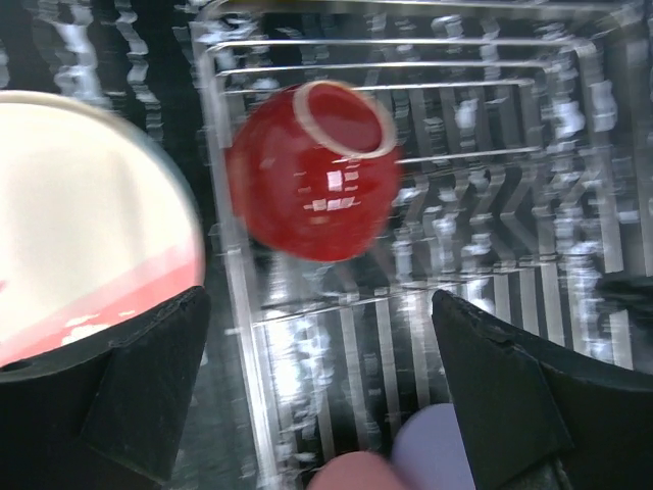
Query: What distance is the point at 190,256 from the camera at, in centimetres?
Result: 28.7
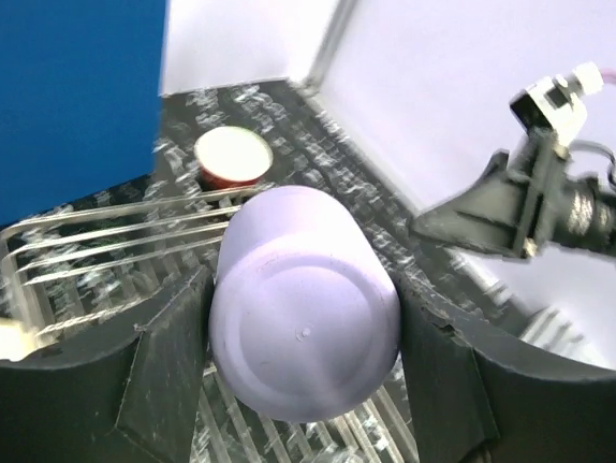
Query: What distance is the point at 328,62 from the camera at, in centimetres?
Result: 98.3
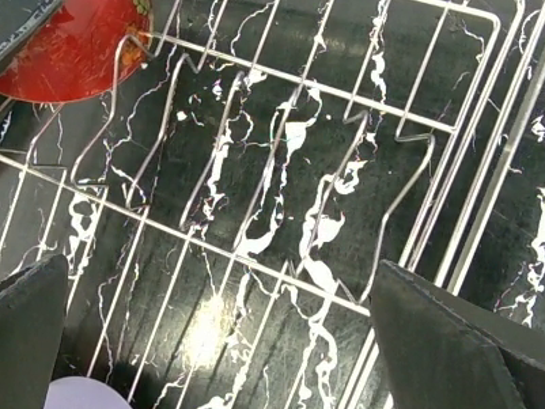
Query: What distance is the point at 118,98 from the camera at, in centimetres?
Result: 37.1
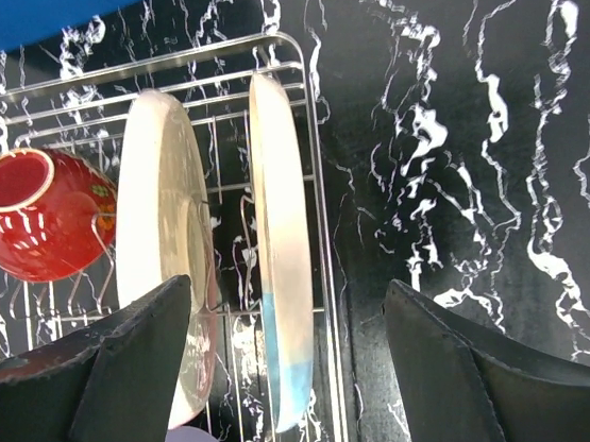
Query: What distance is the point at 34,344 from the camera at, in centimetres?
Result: 43.8
